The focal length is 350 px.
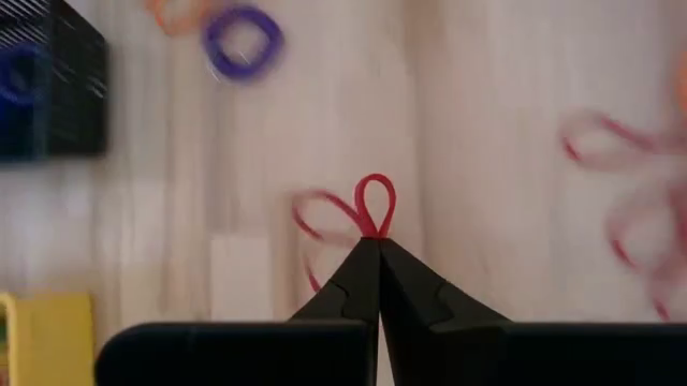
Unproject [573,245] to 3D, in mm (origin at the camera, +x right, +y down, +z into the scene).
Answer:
(118, 25, 180)

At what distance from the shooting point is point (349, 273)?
7.9 centimetres

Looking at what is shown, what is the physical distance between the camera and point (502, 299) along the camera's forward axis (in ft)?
0.61

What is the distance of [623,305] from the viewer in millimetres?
173

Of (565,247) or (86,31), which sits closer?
(565,247)

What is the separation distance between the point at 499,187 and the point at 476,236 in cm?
3.0

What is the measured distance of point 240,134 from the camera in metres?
0.23

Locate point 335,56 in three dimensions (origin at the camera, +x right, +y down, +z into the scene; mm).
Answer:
(-7, -86, 214)

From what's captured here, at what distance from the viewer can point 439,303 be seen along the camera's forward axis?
6.5cm

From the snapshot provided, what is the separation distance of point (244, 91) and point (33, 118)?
0.578 ft

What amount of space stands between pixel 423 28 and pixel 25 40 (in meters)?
0.28

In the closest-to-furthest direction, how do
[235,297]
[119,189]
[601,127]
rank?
[601,127] → [235,297] → [119,189]

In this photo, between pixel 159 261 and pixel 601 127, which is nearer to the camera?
pixel 601 127

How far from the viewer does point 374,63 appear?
20.8 cm

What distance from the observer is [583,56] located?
0.602 feet

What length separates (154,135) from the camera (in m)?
0.24

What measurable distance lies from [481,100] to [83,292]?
296mm

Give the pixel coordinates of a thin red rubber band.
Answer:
(374, 204)
